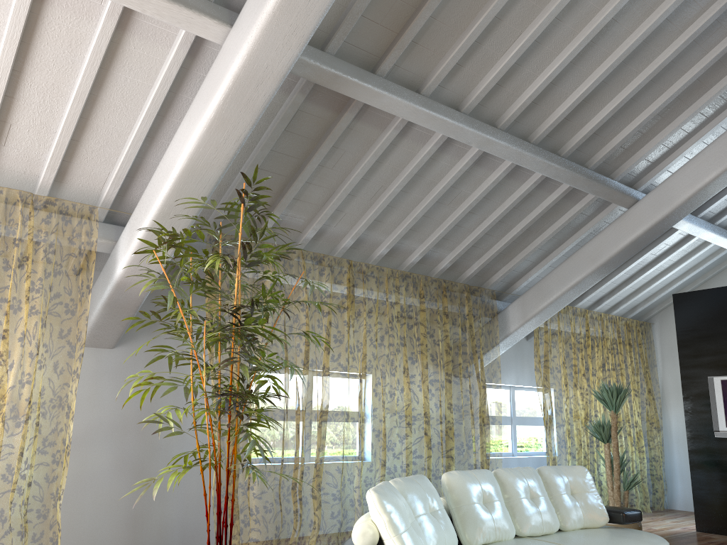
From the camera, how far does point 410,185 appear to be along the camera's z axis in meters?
5.50

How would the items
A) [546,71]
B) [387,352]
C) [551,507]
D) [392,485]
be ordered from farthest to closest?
[387,352] > [546,71] > [551,507] > [392,485]

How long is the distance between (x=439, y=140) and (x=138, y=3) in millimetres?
2515

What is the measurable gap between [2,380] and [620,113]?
1514cm

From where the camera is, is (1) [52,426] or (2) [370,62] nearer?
(2) [370,62]

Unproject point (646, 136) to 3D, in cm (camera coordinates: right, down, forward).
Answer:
(262, -126, 583)

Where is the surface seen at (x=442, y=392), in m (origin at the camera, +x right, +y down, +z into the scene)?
(1.24, 1.89, 9.89)

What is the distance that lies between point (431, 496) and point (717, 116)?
462cm

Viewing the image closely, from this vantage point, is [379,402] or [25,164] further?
[379,402]

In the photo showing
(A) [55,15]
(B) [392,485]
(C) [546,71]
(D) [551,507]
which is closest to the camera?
(B) [392,485]

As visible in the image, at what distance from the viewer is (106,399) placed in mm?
5198

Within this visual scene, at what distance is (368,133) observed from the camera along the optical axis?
4870mm

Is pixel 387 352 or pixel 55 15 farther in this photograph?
pixel 387 352

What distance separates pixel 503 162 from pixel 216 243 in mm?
11881

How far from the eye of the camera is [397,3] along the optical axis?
402 cm

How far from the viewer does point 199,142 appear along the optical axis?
12.4ft

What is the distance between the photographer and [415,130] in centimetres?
498

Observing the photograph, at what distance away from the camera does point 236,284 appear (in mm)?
3746

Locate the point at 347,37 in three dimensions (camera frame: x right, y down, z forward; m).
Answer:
(-0.10, -1.54, 4.13)

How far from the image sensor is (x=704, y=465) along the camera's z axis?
6.80 metres

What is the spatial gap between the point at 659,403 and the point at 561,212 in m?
11.0

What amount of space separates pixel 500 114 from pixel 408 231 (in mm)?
1469

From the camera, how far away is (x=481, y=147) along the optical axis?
495 cm
